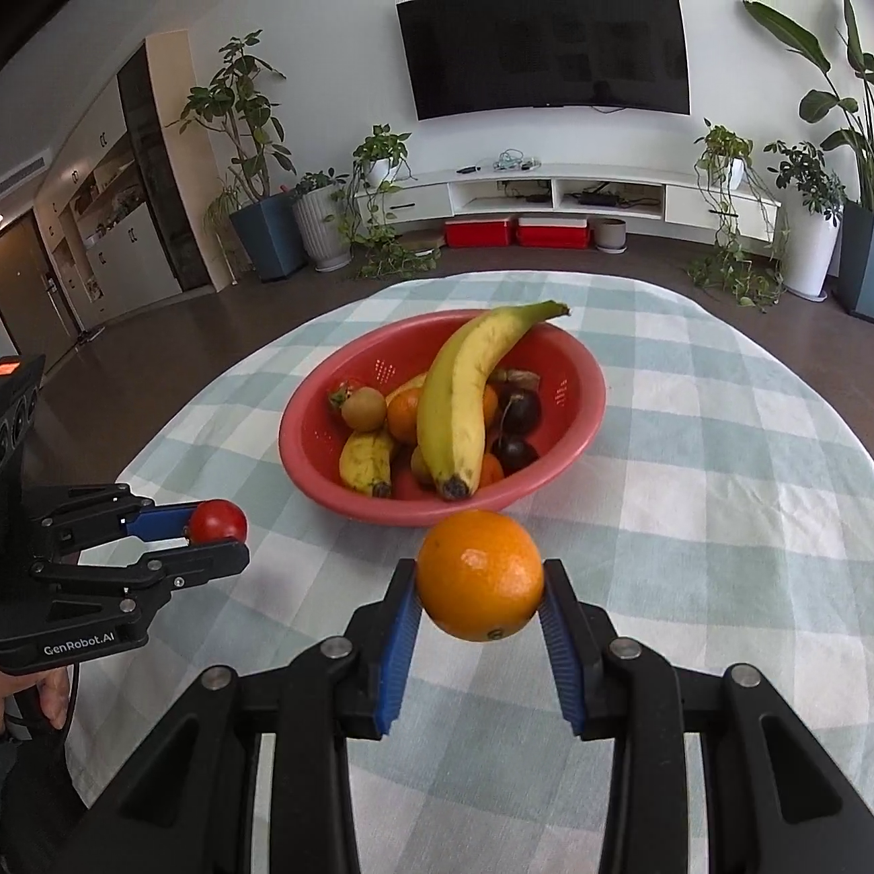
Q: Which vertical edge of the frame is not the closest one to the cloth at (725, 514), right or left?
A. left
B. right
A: A. left
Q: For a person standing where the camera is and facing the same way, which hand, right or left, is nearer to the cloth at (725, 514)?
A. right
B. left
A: A. right
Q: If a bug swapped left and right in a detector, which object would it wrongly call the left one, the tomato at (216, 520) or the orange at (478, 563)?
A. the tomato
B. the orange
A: B. the orange
